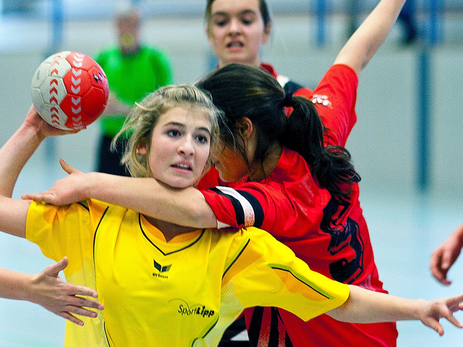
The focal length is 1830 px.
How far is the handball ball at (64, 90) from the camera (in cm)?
464.8
